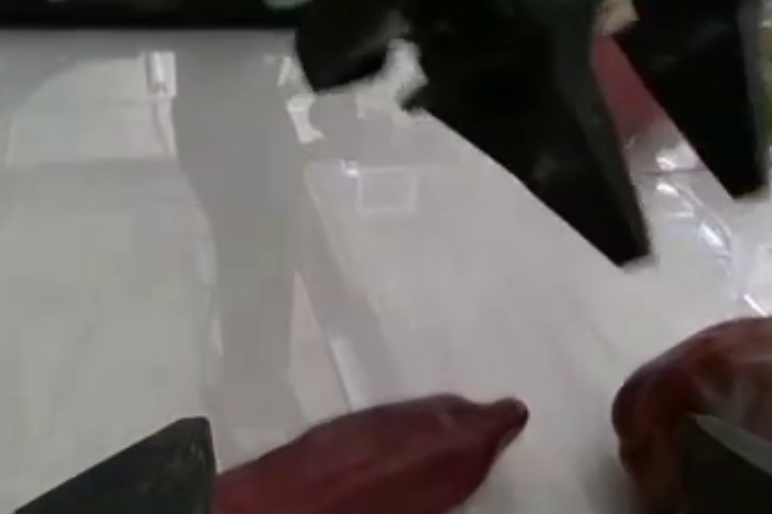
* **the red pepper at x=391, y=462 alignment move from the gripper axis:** Left 5 mm and down 66 mm
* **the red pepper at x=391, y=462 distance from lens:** 234 mm
